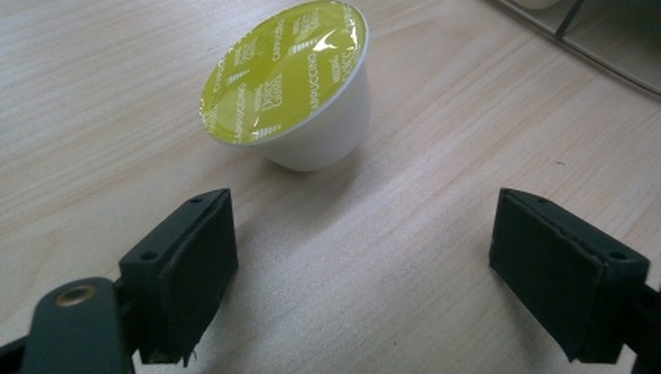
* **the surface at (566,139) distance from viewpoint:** 12.9 cm
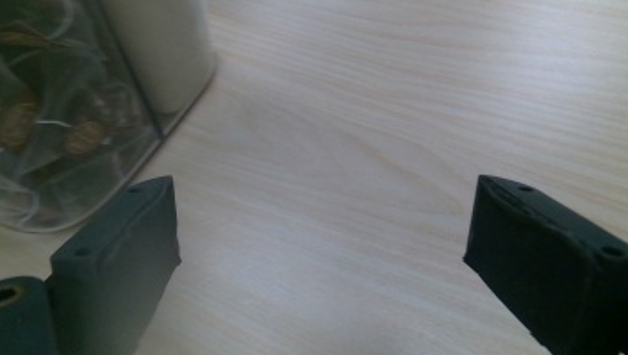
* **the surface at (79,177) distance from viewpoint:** 15.5 cm
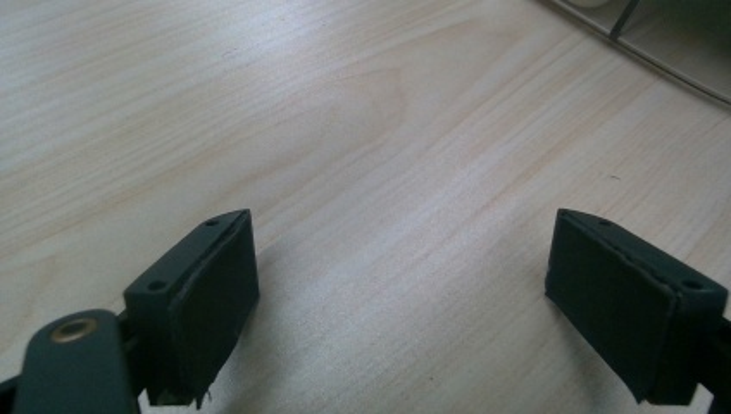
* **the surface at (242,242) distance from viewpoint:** 8.1 cm
